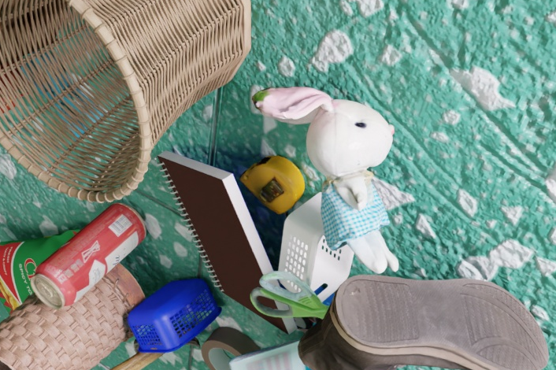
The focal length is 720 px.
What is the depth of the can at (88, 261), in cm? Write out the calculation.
Endpoints: (39, 299), (138, 214)
Real span: about 17.4 cm
Span in the image = sqrt((138 - 39)^2 + (299 - 214)^2) = 130 px
Distance = focal length * real span / span in the image = 720 * 17.4 / 130 = 96.4 cm
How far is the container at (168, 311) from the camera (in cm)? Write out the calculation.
Endpoints: (136, 340), (211, 290)
Real span: about 12.3 cm
Span in the image = sqrt((211 - 136)^2 + (340 - 290)^2) = 90 px
Distance = focal length * real span / span in the image = 720 * 12.3 / 90 = 98.4 cm
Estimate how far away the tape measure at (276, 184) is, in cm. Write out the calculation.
Endpoints: (253, 164), (293, 205)
Real span: about 6.3 cm
Span in the image = sqrt((293 - 253)^2 + (205 - 164)^2) = 57 px
Distance = focal length * real span / span in the image = 720 * 6.3 / 57 = 79.6 cm
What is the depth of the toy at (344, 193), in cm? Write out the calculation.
Endpoints: (299, 87), (396, 271)
Real span: about 19.1 cm
Span in the image = sqrt((396 - 299)^2 + (271 - 87)^2) = 208 px
Distance = focal length * real span / span in the image = 720 * 19.1 / 208 = 66.1 cm
